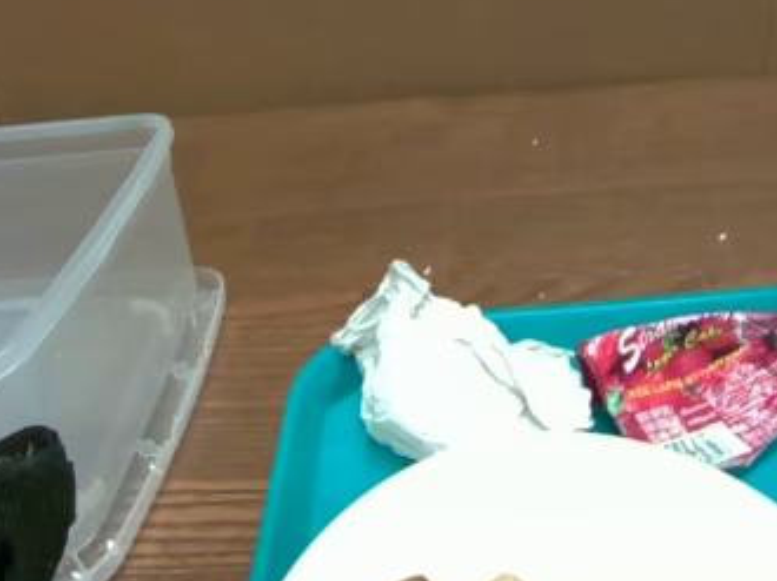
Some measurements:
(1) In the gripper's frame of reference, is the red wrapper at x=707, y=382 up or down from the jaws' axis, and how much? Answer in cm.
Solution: down 13 centimetres
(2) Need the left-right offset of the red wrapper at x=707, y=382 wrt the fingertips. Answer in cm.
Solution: right 11 centimetres
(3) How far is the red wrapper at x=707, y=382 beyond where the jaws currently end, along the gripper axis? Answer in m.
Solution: about 0.17 metres
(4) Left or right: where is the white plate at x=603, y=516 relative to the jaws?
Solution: right
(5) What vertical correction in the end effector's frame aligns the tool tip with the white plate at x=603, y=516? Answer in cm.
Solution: down 13 centimetres
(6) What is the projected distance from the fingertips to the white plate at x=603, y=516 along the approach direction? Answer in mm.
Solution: about 112 millimetres
